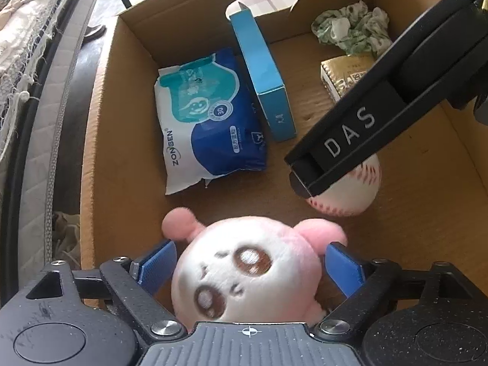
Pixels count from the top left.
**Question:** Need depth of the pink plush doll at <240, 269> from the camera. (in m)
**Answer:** ~0.140 metres

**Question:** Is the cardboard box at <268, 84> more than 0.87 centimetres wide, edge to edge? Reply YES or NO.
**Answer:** YES

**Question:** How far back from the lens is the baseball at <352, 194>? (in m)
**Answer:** ~0.156 metres

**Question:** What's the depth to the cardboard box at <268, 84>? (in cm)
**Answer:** ~18.6 centimetres

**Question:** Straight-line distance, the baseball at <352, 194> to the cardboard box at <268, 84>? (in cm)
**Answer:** ~9.1 centimetres

